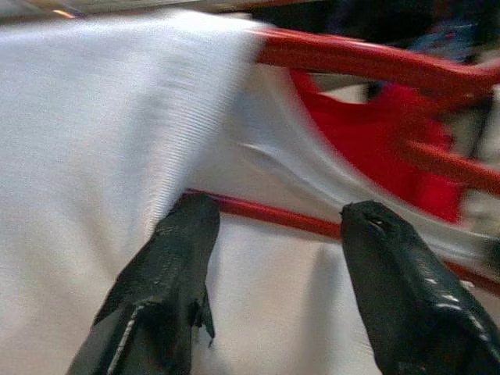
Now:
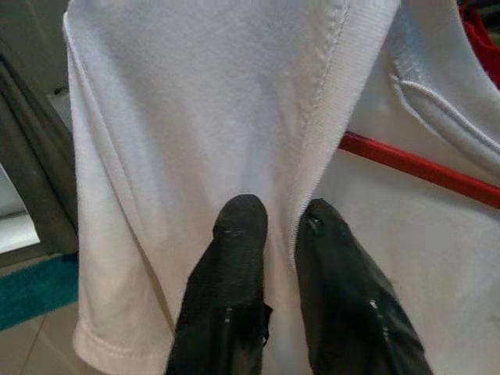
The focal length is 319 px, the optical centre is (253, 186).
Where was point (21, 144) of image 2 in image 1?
out of view
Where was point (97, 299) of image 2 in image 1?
out of view
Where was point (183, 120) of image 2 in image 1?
out of view
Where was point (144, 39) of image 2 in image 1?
out of view
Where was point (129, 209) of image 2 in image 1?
out of view
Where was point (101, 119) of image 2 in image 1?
out of view
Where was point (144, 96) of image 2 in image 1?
out of view
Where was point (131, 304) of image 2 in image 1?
out of view
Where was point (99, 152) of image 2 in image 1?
out of view
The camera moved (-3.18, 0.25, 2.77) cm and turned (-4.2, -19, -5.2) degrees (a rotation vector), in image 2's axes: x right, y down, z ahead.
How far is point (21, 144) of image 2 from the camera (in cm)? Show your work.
Same point in image 1: out of view, so can't triangulate
Estimated depth ≈ 98.7 cm
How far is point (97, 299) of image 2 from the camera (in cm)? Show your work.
Same point in image 1: out of view, so can't triangulate
Estimated depth ≈ 15.6 cm
